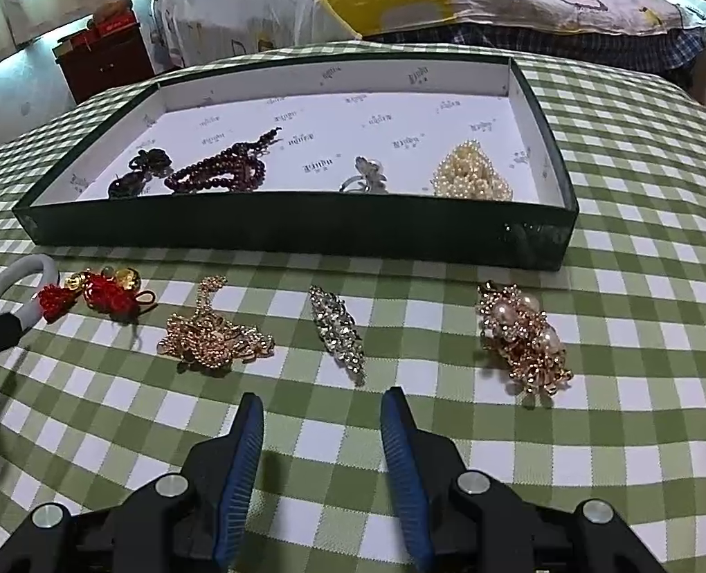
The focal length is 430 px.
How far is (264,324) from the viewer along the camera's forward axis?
0.171m

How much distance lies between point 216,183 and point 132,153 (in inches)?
5.18

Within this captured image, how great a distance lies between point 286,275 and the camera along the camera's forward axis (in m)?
0.189

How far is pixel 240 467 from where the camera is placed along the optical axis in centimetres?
8.4

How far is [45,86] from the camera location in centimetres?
176.1

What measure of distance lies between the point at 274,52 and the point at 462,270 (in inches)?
17.93

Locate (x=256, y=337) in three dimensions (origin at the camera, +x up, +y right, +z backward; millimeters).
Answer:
(-20, -38, -163)

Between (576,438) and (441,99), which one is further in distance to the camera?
(441,99)

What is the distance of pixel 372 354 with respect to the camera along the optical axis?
15.6 cm

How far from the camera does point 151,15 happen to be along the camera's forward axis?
182.3cm

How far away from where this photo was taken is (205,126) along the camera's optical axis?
0.323 m

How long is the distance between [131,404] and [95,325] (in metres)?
0.057

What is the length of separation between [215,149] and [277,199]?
0.144m

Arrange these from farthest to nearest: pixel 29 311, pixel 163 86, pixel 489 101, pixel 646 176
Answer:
pixel 163 86
pixel 489 101
pixel 646 176
pixel 29 311

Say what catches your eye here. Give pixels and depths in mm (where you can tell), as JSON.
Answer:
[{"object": "silver ring", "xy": [365, 174]}, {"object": "gold chain", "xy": [213, 337]}, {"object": "crystal brooch", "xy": [339, 331], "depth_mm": 161}, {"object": "round table", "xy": [680, 378], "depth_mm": 129}]

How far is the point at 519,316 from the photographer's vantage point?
0.470 feet

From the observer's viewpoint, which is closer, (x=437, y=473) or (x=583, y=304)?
(x=437, y=473)

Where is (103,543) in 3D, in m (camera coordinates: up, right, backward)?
(-0.048, -0.045, -0.058)
